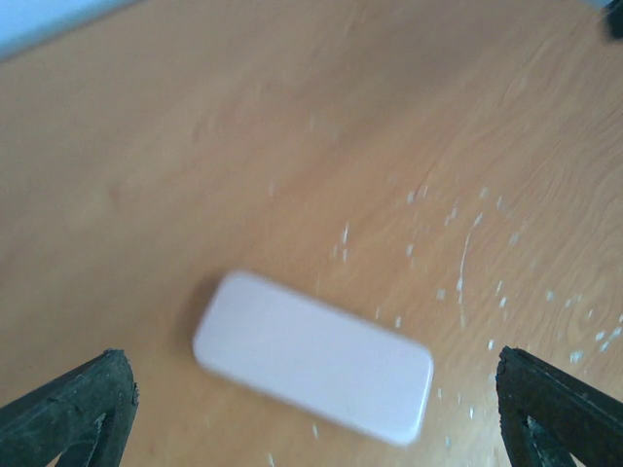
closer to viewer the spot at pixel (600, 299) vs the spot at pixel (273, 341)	spot at pixel (273, 341)
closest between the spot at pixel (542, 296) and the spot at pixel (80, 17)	spot at pixel (542, 296)
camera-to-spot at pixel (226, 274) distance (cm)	30.3
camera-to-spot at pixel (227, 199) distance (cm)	33.2
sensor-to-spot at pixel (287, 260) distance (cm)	31.7
